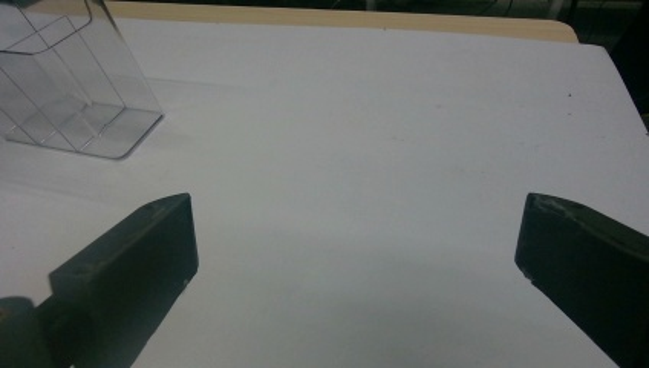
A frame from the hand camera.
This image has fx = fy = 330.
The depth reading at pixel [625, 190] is 197 mm.
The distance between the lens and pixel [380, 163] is 228 mm.
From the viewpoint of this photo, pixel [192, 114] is 283 mm away.
